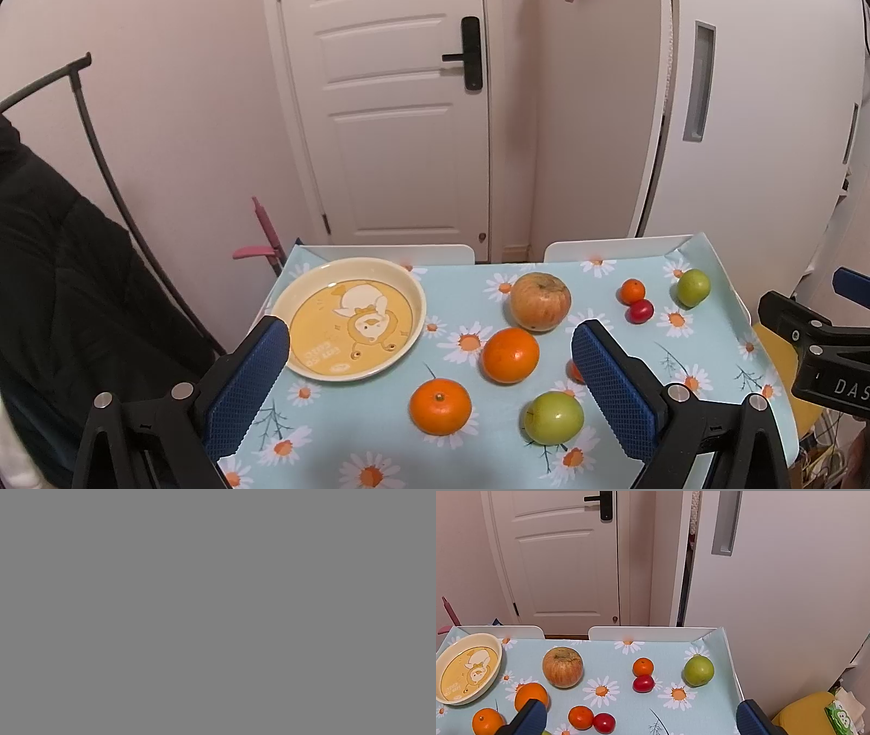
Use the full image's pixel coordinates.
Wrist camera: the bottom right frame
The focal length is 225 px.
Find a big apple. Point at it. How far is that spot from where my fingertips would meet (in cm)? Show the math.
Where the fingertips would meet: pixel (642, 699), depth ≈ 12.9 cm
Big apple: pixel (562, 667), depth ≈ 34.0 cm
Ahead = object depth - fingertip depth = 34.0 - 12.9 = 21.1 cm
Right of the fingertips ≈ -12.5 cm
Down from the fingertips ≈ 1.0 cm
Distance = √(ahead² + right² + down²) = √(21.1² + (-12.5)² + 1.0²) = 24.5 cm
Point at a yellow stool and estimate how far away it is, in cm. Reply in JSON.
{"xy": [819, 725], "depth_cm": 61.2}
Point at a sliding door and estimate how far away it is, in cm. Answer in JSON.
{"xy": [786, 553], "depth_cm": 40.6}
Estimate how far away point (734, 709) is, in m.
0.34
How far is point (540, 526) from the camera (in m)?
1.06
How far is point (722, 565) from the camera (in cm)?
43.6
